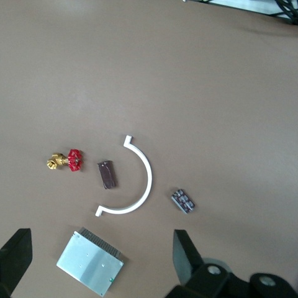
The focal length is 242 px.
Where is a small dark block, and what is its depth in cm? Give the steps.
Position in the image: (183, 201)
Endpoints: (175, 192), (191, 211)
Span in the image = √((191 - 175)² + (211 - 192)²) = 25 px
Physical span ≈ 5.2 cm
Distance = focal length · physical span / span in the image = 242 · 5.2 / 25 = 50.3 cm
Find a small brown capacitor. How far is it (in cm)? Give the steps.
Position in the image: (108, 174)
Endpoints: (104, 160), (111, 188)
Span in the image = √((111 - 104)² + (188 - 160)²) = 29 px
Physical span ≈ 6.4 cm
Distance = focal length · physical span / span in the image = 242 · 6.4 / 29 = 53.4 cm
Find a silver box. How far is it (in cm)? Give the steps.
Position in the image: (90, 262)
Endpoints: (65, 246), (113, 280)
Span in the image = √((113 - 65)² + (280 - 246)²) = 59 px
Physical span ≈ 13.1 cm
Distance = focal length · physical span / span in the image = 242 · 13.1 / 59 = 53.7 cm
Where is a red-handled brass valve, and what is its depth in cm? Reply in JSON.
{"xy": [67, 161], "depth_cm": 55.6}
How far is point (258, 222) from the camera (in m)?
0.511
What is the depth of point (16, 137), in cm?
60.6
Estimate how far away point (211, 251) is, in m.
0.531
